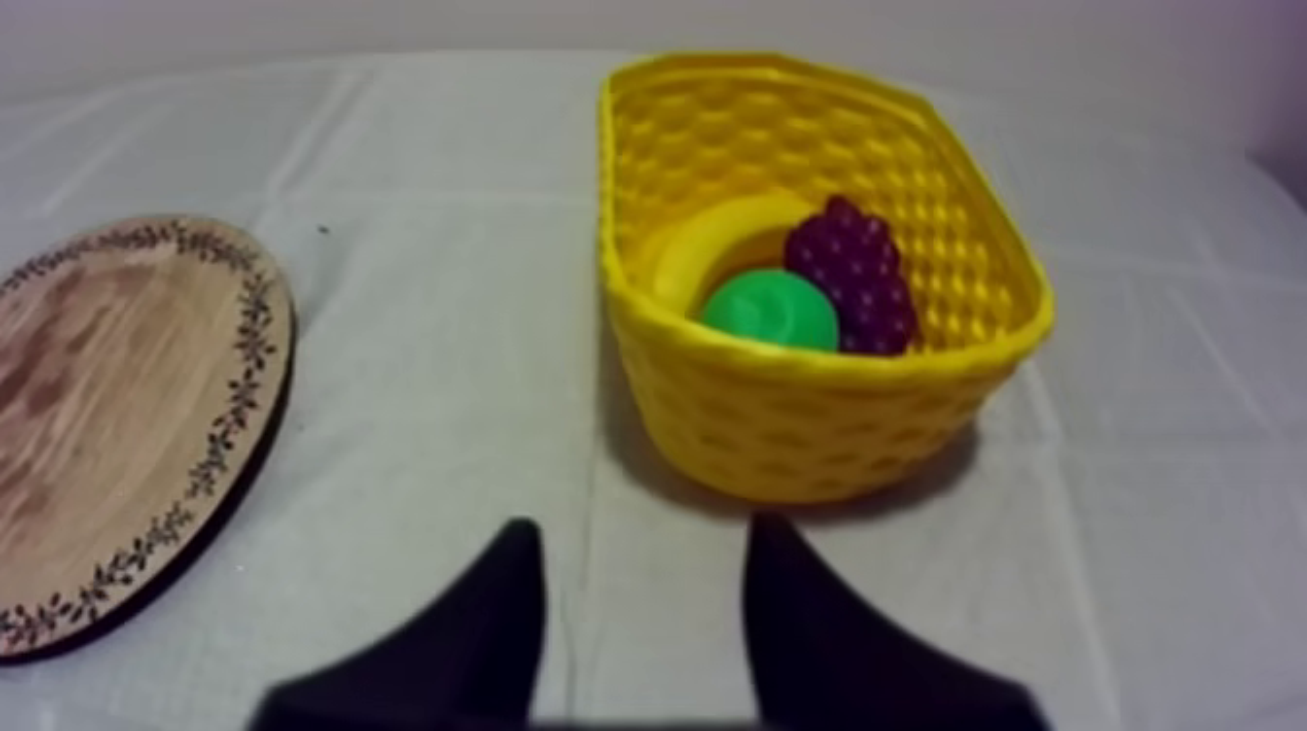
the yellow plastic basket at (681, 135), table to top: 10.2 centimeters
